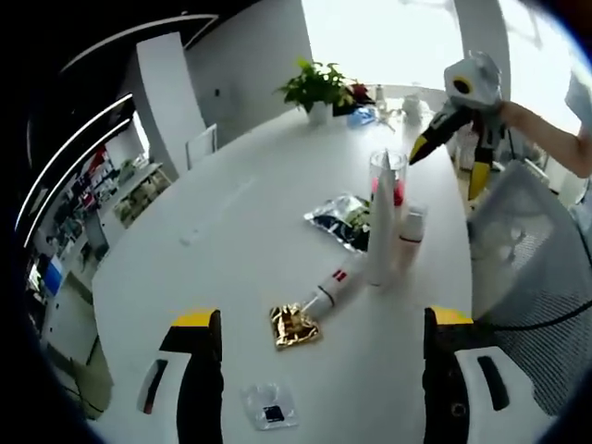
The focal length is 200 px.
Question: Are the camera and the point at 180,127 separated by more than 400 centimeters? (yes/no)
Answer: no

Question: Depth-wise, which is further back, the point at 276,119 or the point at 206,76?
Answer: For the point at 276,119 versus the point at 206,76, the deeper object is the point at 206,76.

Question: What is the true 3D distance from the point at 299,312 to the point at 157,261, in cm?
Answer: In the real scene, the point at 299,312 and the point at 157,261 are separated by 41.8 centimeters, point to point.

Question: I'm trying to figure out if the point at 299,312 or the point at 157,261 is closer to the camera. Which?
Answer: Of the point at 299,312 and the point at 157,261, nearest the camera position is the point at 299,312.

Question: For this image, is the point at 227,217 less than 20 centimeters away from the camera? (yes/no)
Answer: no

